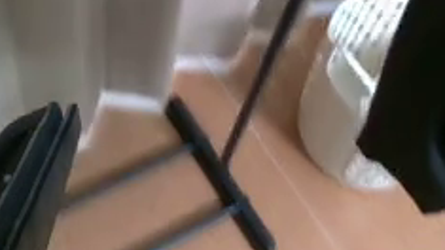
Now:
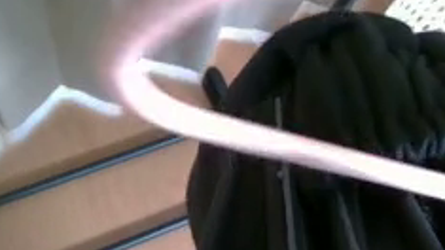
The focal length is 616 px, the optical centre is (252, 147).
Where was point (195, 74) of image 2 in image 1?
[157, 103]
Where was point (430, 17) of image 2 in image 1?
[371, 24]
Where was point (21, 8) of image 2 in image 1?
out of view
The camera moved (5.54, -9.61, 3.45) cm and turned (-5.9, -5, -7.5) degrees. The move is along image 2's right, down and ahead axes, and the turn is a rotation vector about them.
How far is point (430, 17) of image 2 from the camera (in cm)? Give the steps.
In image 1: (371, 24)
Lens distortion: small
Corrected for the turn = (371, 24) rotated by (5.9, 5, 7.5) degrees = (452, -26)
Disparity in y = -26 - 17 = -43 px
Pixels from centre = -26 - 147 = -173 px
Depth = (focal length * move down - pixels from centre * move ahead) / disparity = (616 * (-9.61) - (-173) * 3.45) / (-43) = (-5919.76 - (-596.85)) / (-43) = -5322.91 / (-43) = 123.8 cm
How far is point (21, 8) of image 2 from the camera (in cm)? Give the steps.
In image 1: out of view, so can't triangulate
Estimated depth: about 92.8 cm
